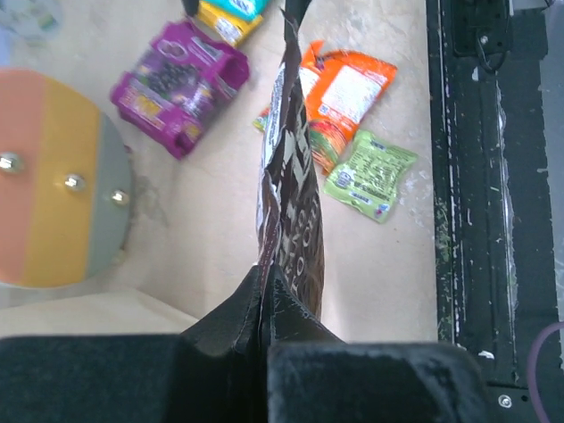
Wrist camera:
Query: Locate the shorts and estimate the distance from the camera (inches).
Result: no shorts visible
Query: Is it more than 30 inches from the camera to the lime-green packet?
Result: nope
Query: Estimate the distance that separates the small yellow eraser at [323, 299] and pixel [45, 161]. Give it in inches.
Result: small yellow eraser not found
